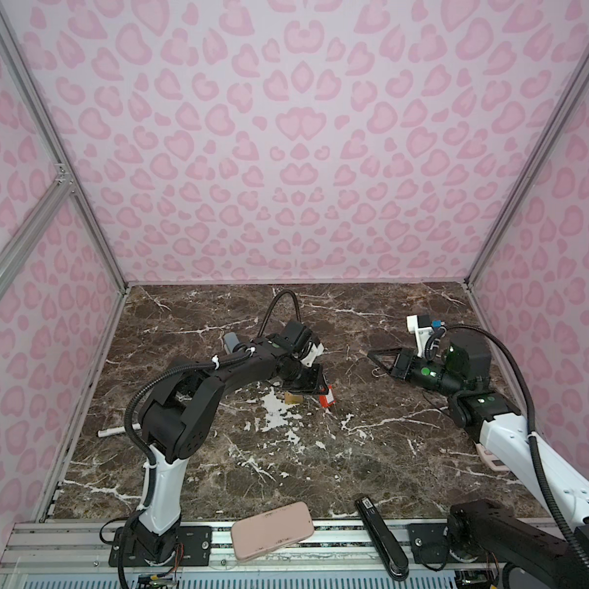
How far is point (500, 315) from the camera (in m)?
1.131
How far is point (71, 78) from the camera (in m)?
0.806
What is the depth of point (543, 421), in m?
0.956
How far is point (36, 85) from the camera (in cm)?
80.8
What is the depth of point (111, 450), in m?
0.879
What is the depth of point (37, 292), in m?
0.866
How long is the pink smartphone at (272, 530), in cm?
17.6
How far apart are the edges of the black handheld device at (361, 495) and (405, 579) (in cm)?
15.7
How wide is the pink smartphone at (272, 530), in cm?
6.8
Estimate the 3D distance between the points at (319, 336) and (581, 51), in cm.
86.1
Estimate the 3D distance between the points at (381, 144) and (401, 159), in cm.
7.0
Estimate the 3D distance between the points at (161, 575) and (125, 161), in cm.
94.4
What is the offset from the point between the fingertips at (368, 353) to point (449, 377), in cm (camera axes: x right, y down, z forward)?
11.7, 3.1, -11.8
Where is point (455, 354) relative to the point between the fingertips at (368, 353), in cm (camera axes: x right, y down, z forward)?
11.1, -1.5, -15.3
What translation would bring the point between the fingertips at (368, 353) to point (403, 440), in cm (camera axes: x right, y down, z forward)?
10.9, 22.3, 10.5
